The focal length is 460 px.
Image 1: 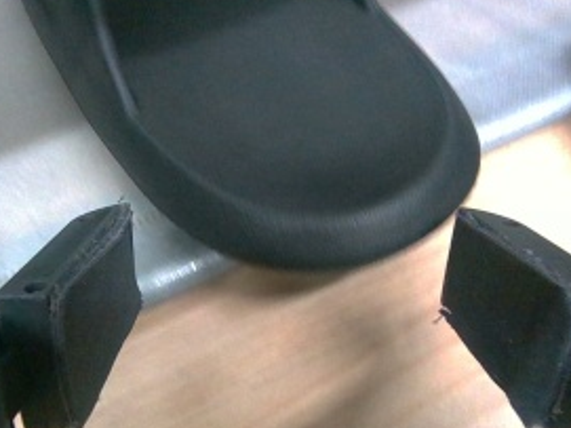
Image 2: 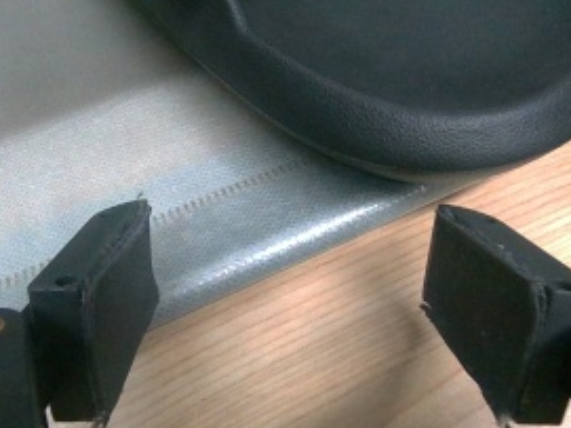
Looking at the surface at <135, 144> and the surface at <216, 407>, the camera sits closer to the surface at <216, 407>.
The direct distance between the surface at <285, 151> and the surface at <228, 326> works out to 5.5cm.
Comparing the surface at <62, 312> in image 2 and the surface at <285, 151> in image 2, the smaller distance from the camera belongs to the surface at <62, 312> in image 2.
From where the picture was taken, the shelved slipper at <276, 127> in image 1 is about 13.0cm away.
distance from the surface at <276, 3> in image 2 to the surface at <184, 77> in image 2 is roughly 4.8cm
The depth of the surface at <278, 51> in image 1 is 15.5cm.
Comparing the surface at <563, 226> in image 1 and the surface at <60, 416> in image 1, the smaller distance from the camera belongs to the surface at <60, 416> in image 1.
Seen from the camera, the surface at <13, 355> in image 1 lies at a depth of 6.5cm.
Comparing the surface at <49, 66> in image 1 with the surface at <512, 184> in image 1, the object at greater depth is the surface at <49, 66> in image 1.
